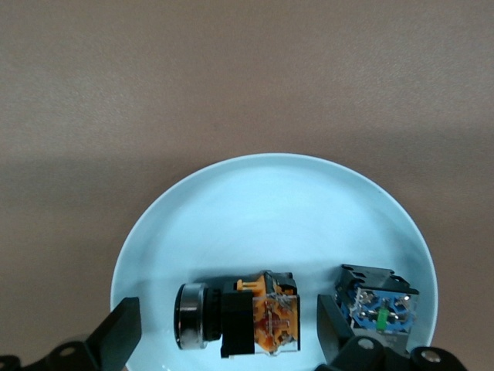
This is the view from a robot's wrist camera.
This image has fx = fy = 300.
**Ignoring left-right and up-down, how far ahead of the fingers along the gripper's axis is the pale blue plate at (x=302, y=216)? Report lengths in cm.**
1.3 cm.

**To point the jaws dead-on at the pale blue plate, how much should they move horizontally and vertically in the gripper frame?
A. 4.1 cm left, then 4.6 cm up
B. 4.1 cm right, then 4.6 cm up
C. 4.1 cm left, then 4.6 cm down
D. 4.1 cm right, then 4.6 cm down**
B

